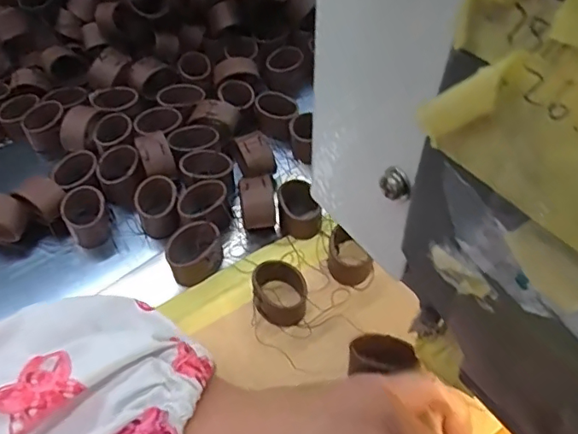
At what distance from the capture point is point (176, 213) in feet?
0.998

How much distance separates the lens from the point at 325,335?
270 millimetres

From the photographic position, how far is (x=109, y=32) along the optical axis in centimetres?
38.5

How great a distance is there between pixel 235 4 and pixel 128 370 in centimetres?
29.0

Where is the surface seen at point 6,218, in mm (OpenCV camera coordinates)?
(-160, 1, 303)

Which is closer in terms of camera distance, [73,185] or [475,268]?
[475,268]

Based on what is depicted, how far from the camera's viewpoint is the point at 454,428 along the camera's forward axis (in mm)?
217

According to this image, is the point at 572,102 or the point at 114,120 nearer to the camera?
the point at 572,102

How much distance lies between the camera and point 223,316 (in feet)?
0.912

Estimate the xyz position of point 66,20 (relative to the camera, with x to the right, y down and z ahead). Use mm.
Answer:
(-167, -148, 402)

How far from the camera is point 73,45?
1.334 ft

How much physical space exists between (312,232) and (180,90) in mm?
144

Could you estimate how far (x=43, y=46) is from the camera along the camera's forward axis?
1.307ft

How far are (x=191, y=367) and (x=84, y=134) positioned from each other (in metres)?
0.203

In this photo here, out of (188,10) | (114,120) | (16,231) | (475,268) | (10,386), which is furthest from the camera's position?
(188,10)

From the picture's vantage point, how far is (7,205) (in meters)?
0.303

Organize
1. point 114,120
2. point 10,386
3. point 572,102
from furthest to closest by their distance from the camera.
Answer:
point 114,120, point 10,386, point 572,102

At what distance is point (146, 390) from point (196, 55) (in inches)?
10.76

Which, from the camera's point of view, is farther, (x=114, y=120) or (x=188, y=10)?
(x=188, y=10)

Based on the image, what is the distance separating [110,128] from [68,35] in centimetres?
11.6

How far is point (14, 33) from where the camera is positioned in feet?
1.277

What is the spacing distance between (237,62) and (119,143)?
10.4cm

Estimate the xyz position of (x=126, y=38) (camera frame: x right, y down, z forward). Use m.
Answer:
(-0.116, -0.128, 0.383)
